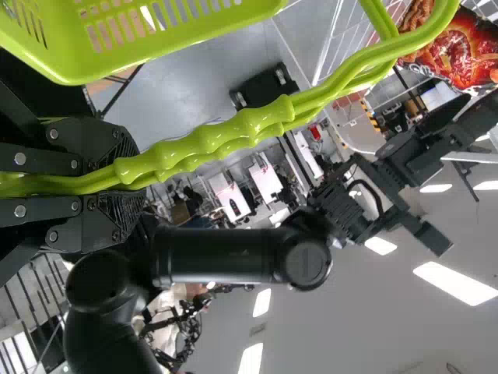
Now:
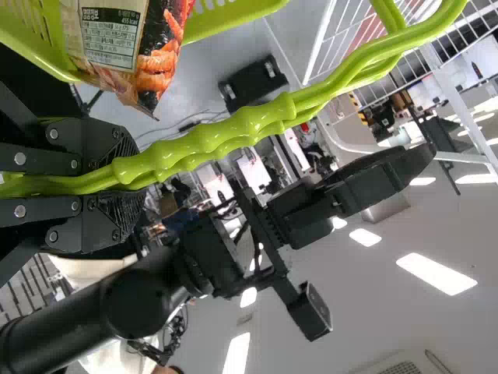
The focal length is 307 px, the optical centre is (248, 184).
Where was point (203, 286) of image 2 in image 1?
moved
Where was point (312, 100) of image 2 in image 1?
moved
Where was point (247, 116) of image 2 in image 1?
moved
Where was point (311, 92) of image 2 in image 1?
moved
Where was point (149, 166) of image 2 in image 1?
moved
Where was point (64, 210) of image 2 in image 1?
on the gripper
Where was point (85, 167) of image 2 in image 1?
on the gripper
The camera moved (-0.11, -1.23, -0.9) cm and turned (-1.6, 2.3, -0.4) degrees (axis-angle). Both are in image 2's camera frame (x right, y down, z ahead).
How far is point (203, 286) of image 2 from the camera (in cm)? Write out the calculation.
In image 1: it moved, so can't triangulate
Depth by eye ≈ 32.3 cm
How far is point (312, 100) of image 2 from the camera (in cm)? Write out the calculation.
In image 1: it moved, so can't triangulate
Depth by eye ≈ 15.1 cm
